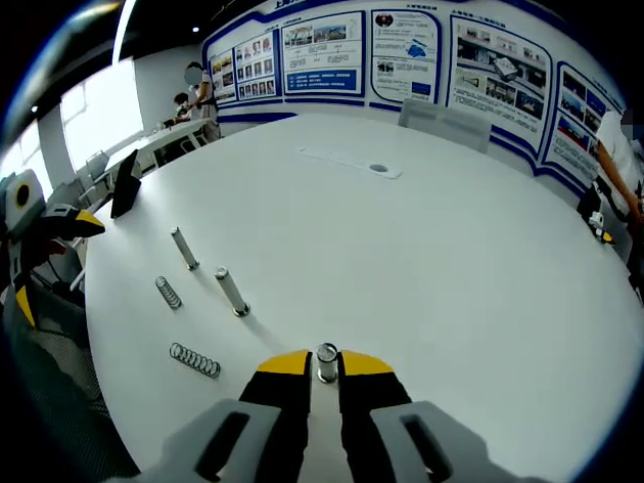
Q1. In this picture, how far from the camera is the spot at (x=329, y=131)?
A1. 70.3cm

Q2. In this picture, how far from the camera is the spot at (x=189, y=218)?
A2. 31.8cm

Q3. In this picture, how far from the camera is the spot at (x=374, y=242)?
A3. 26.0cm

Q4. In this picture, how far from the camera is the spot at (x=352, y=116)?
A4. 208.6cm

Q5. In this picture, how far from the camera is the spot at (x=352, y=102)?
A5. 198.0cm

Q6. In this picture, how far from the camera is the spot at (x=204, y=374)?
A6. 13.7cm

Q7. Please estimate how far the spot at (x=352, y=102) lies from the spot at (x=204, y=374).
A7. 249.2cm

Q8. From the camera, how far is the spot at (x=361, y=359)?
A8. 8.8cm

